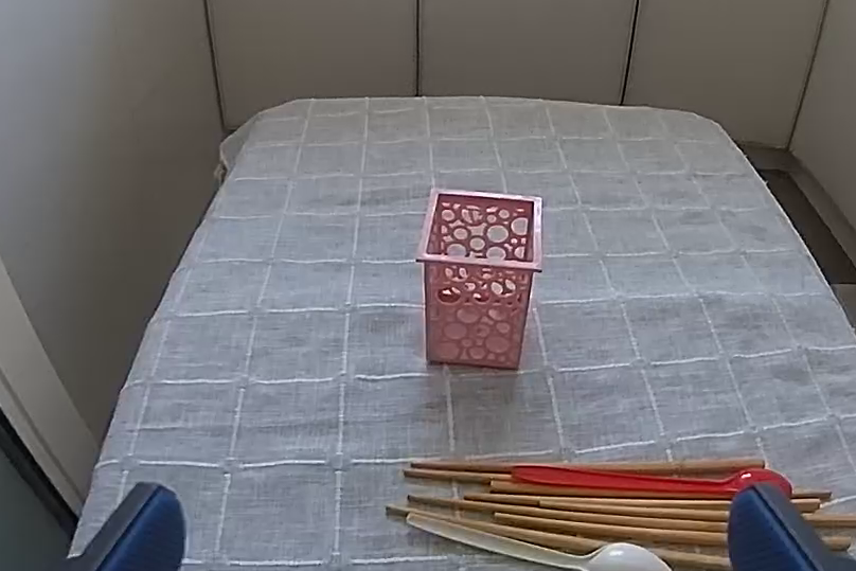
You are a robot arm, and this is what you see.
Q: Give the pixel coordinates of a pink perforated holder.
A: <481, 293>
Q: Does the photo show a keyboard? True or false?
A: false
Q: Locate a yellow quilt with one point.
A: no yellow quilt visible
Q: Is a red spoon visible? True or false?
A: true
Q: Point to the white spoon, then give the depth in centimeters.
A: <590, 564>, 34.7 cm
